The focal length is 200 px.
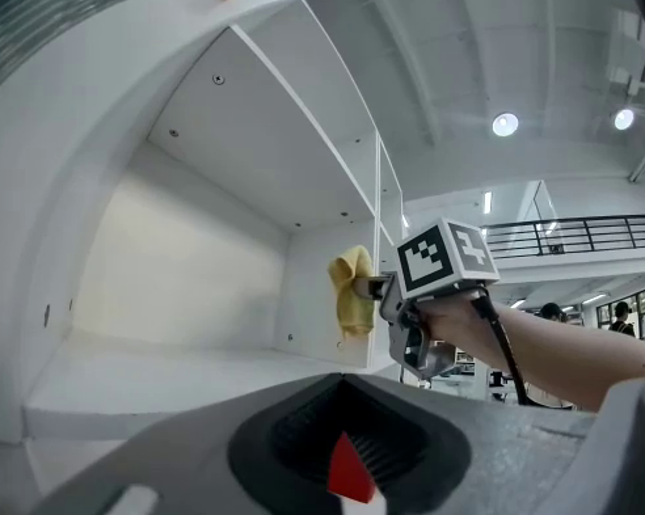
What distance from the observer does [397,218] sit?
70.3 centimetres

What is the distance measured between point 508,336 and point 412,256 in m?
0.123

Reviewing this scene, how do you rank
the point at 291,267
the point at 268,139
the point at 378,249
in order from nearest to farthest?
the point at 268,139, the point at 378,249, the point at 291,267

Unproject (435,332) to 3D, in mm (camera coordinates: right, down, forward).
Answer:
(124, 81, 187)

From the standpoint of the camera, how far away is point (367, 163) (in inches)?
19.25

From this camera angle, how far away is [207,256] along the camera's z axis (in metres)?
0.345

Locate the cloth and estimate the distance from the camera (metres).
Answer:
[349,292], 0.317 metres

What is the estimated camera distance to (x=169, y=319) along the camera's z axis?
0.271m

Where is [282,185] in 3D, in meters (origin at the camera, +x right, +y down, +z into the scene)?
(-0.074, -0.132, 0.354)

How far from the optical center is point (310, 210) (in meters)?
0.420

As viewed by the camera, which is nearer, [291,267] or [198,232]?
[198,232]

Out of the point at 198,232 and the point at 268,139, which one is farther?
the point at 198,232

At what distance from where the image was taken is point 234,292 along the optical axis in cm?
38.2

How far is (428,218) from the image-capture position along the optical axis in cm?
422.6

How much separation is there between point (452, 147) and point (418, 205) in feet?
5.280

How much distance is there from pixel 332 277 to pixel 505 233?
481.5cm

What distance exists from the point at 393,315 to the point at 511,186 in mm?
5492

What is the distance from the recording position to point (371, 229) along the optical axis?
0.409 m
